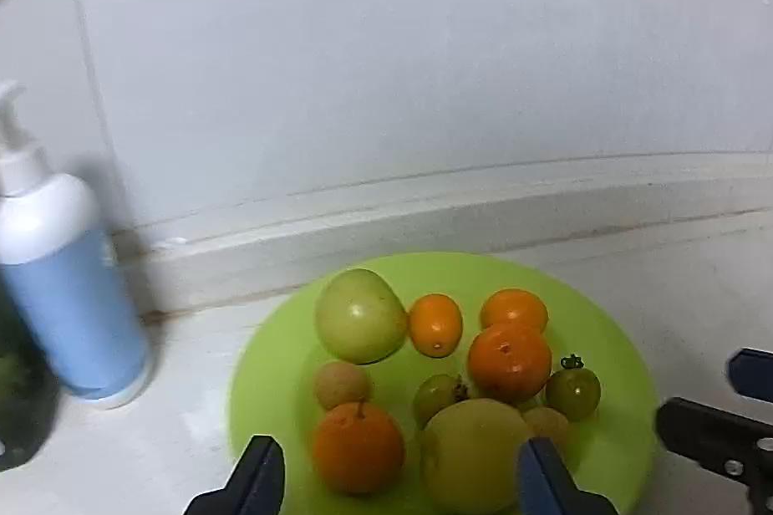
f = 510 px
Horizontally speaking, is the white-blue pump bottle near (51, 248) between the large yellow-green fruit near (469, 444) and the left edge of the image?
Yes.

If this image were projected onto a thin translucent screen, which side of the large yellow-green fruit near (469, 444) would the white-blue pump bottle near (51, 248) seem to be on, right or left, to someone standing beside the projector?
Left.

